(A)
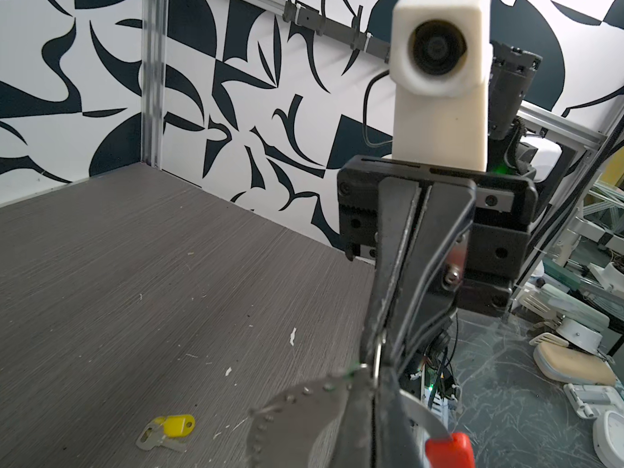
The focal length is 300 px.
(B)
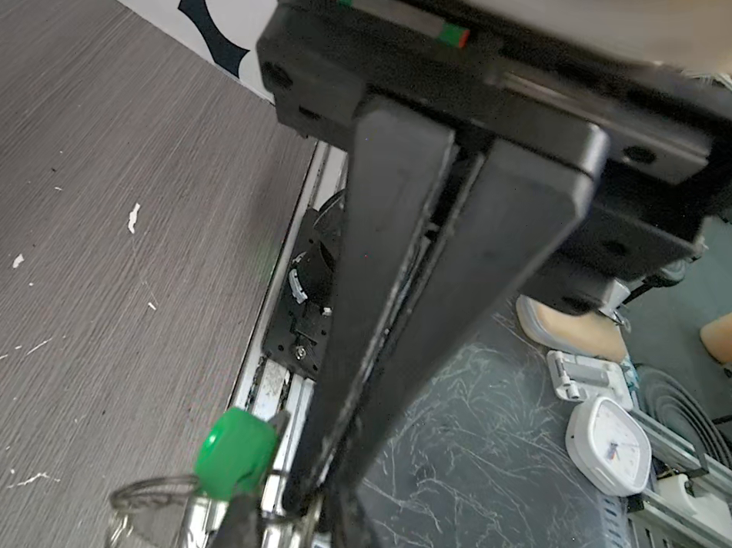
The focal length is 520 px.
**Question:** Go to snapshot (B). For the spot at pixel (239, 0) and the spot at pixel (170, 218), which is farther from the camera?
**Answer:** spot at pixel (239, 0)

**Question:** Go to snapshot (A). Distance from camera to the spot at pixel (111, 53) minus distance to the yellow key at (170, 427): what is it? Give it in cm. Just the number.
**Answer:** 32.0

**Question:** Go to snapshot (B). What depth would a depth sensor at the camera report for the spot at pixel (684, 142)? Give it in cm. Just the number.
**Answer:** 10.6

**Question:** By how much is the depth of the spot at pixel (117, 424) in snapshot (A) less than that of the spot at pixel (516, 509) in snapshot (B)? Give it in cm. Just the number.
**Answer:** 17.7

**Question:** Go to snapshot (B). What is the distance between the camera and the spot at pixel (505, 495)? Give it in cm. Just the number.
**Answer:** 58.8

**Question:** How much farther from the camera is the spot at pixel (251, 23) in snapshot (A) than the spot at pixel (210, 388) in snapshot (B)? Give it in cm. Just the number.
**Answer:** 25.3

